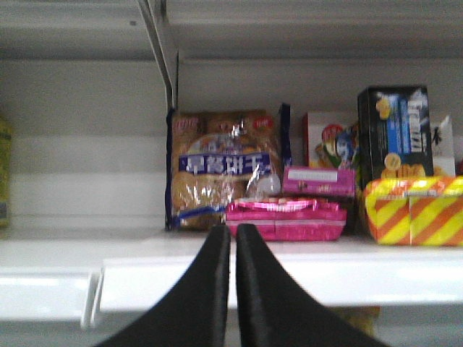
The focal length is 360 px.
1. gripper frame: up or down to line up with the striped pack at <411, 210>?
Down.
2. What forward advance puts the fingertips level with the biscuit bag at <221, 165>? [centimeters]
39.6 centimeters.
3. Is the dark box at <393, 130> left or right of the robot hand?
Right.
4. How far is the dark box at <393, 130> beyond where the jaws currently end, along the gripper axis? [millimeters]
370 millimeters.
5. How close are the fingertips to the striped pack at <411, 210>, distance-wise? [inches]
10.1 inches.
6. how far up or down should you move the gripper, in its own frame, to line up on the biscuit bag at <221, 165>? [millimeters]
Down: 124 millimeters.
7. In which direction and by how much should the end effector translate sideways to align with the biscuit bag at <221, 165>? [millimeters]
Left: 10 millimeters.
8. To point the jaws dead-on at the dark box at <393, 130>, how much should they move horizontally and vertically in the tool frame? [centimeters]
Right: 22.5 centimeters / down: 6.2 centimeters.
